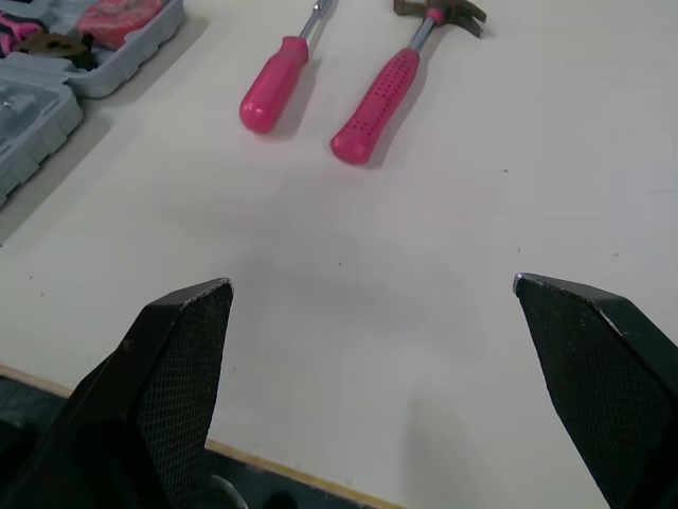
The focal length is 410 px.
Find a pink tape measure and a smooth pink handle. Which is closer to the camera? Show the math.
Pink tape measure: at (109, 20), depth: about 29.0 cm
Smooth pink handle: at (262, 106), depth: about 23.7 cm
Compare the depths: 23.7 < 29.0
Closer to the camera: smooth pink handle
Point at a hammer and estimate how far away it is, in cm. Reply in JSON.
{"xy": [354, 143], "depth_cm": 22.3}
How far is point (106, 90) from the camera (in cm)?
26.8
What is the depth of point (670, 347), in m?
0.064
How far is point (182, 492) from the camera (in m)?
0.068
